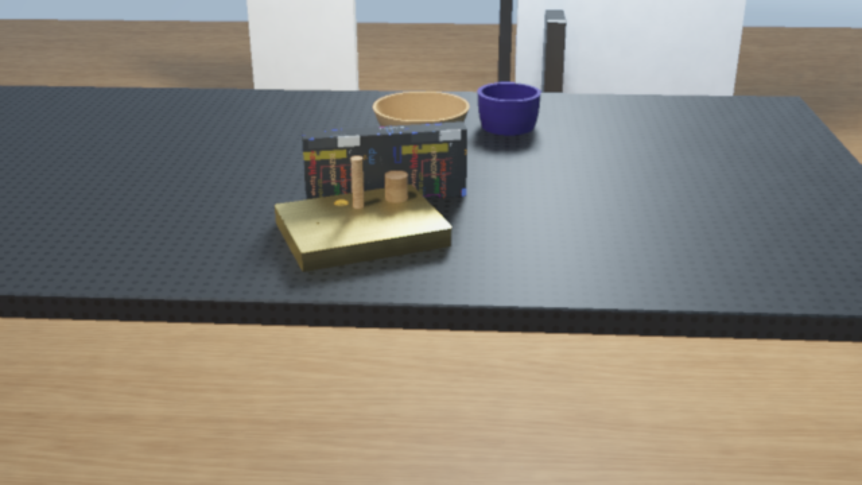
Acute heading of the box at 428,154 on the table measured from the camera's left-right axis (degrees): 9
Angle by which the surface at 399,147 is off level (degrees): 90
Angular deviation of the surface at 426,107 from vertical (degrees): 24
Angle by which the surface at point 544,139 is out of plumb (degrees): 90
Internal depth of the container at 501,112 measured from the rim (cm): 4
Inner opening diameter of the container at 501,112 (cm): 8
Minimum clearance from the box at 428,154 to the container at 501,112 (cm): 19
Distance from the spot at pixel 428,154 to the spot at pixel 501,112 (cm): 24
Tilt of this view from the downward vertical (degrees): 64
